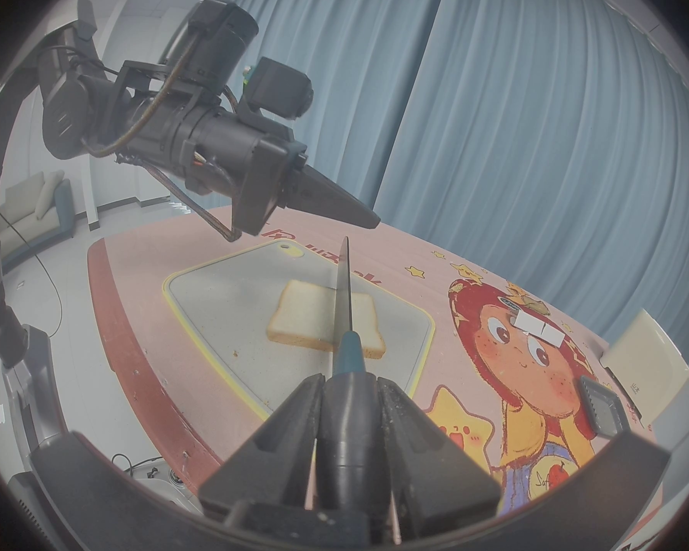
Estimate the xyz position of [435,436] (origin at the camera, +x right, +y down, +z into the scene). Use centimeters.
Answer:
(2.8, 5.0, 4.8)

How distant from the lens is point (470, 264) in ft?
1.507

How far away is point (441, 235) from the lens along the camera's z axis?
0.959 m

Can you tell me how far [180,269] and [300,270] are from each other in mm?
148

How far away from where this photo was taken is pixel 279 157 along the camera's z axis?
0.083m

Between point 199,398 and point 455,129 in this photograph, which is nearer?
point 199,398

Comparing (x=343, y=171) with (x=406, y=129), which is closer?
(x=406, y=129)

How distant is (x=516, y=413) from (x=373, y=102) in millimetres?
1237

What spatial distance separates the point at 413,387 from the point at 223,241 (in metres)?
0.306

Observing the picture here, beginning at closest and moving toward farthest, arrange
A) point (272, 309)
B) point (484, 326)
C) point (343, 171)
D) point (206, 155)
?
1. point (206, 155)
2. point (272, 309)
3. point (484, 326)
4. point (343, 171)

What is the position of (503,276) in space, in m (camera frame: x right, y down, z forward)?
(0.809, 0.003, 0.846)

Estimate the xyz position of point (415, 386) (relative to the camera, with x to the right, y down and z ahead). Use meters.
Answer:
(0.058, 0.093, 0.147)

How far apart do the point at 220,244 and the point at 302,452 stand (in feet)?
0.956

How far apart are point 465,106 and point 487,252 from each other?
714 mm

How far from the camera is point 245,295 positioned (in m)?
0.191

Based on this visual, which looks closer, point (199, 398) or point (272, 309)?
point (199, 398)

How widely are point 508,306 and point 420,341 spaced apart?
271mm

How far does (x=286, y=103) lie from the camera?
0.096m

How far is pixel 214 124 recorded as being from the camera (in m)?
0.091

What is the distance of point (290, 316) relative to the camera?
167 mm

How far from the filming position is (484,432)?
116 mm

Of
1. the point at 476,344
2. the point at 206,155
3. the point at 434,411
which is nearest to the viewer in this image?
the point at 206,155

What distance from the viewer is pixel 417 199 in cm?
92.4
